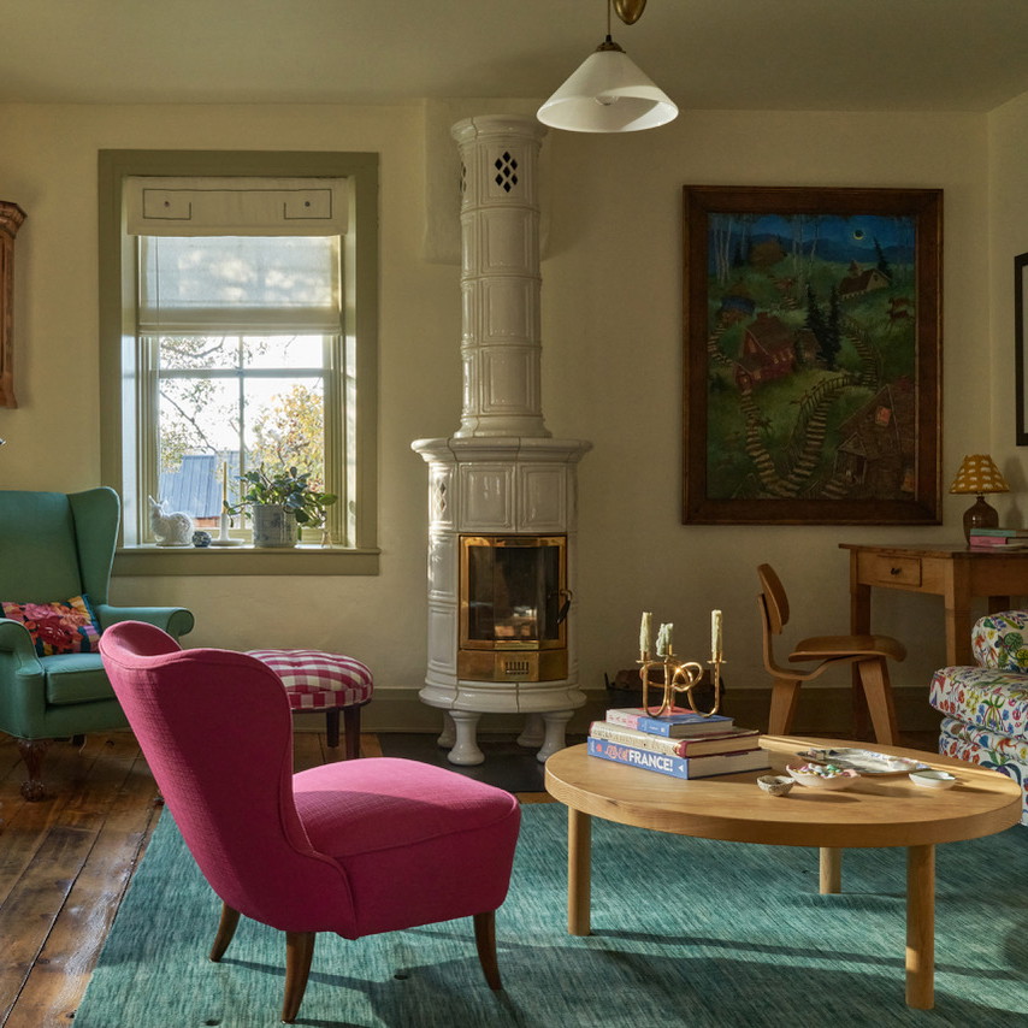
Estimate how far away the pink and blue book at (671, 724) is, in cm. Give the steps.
Edges: (606, 722), (733, 722)
Actual size ≈ 28.8 cm
Size in pixels = 733 - 606 = 127 px
Focal length ≈ 1180 px
Distance = focal length · actual size / size in pixels = 1180 · 28.8 / 127 = 267.6 cm
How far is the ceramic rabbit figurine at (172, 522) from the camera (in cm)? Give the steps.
Edges: (166, 501), (166, 547)
Actual size ≈ 20.2 cm
Size in pixels = 547 - 501 = 46 px
Distance = focal length · actual size / size in pixels = 1180 · 20.2 / 46 = 518.2 cm
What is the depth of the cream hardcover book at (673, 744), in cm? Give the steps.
Edges: (589, 735), (759, 747)
Actual size ≈ 38.4 cm
Size in pixels = √((759 - 589)² + (747 - 735)²) = 170 px
Distance = focal length · actual size / size in pixels = 1180 · 38.4 / 170 = 266.5 cm
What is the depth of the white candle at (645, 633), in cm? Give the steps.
Edges: (645, 611), (645, 661)
Actual size ≈ 11.6 cm
Size in pixels = 661 - 611 = 50 px
Distance = focal length · actual size / size in pixels = 1180 · 11.6 / 50 = 273.8 cm
